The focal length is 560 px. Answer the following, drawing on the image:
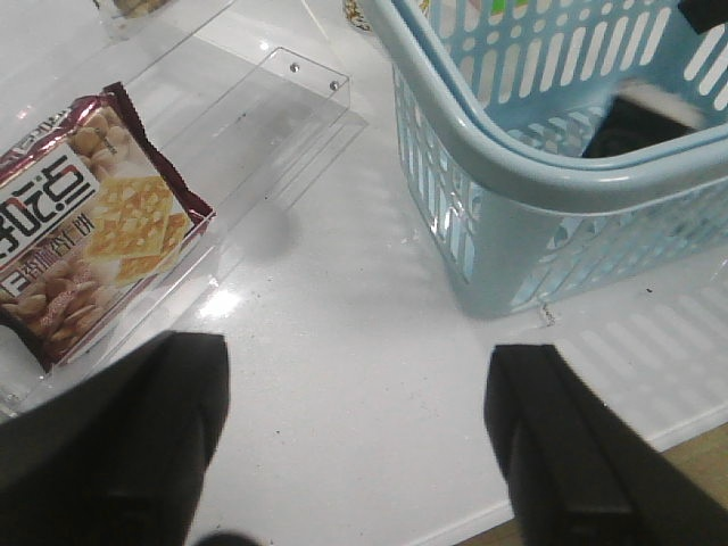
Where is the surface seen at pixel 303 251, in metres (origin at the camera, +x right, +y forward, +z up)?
(-0.047, 0.420, -0.003)

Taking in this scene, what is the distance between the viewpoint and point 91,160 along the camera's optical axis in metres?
0.329

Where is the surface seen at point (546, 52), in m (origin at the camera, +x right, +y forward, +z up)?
(0.142, 0.438, 0.152)

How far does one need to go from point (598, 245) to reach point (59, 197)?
308 millimetres

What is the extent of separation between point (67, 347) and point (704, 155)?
0.360 metres

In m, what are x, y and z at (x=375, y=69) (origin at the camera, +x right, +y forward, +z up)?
(0.010, 0.533, 0.169)

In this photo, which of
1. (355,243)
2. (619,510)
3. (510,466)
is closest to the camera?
(619,510)

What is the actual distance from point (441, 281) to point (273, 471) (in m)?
0.169

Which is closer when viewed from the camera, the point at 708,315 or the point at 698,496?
the point at 698,496

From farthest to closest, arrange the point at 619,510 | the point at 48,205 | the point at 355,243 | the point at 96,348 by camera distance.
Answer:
1. the point at 355,243
2. the point at 96,348
3. the point at 48,205
4. the point at 619,510

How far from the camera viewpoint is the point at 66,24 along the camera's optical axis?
1.898 ft

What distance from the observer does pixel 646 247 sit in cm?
35.4

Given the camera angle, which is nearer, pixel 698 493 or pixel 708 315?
pixel 698 493

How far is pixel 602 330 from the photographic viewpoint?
380 mm

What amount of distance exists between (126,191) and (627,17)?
1.284 feet

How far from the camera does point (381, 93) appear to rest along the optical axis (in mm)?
514

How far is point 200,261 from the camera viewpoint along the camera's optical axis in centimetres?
41.6

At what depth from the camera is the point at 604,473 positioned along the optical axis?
7.6cm

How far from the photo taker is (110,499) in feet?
0.240

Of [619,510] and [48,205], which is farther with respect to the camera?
[48,205]

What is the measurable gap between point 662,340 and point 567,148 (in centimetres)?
17.1

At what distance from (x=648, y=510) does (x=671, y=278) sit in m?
0.379

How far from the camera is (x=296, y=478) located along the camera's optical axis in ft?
1.087
